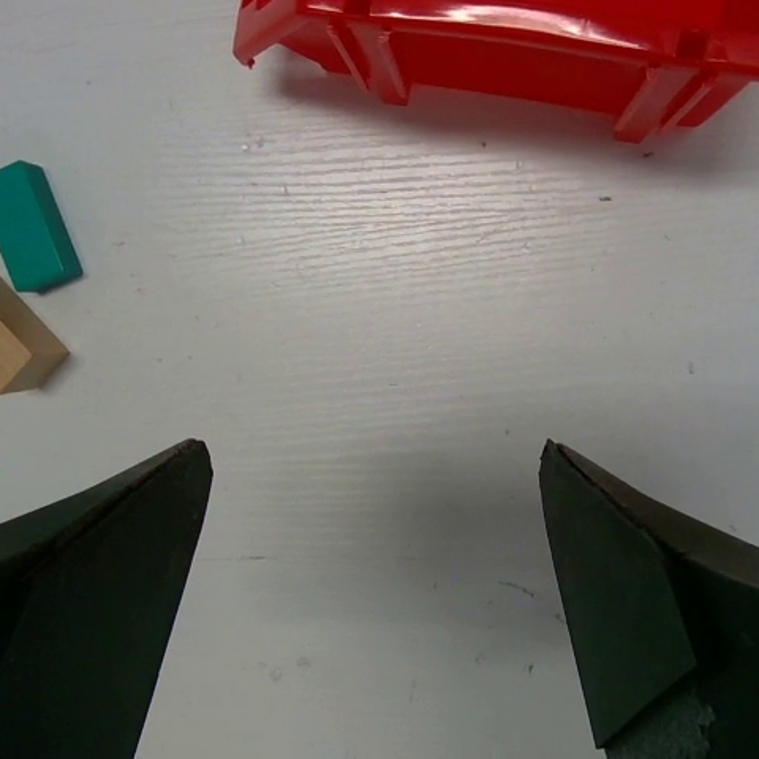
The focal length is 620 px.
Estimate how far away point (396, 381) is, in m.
0.258
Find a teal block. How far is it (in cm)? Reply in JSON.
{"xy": [15, 193], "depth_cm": 25.6}
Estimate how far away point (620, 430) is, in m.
0.248
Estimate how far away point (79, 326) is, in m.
0.274
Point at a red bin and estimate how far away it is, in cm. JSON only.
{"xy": [658, 64], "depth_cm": 16.2}
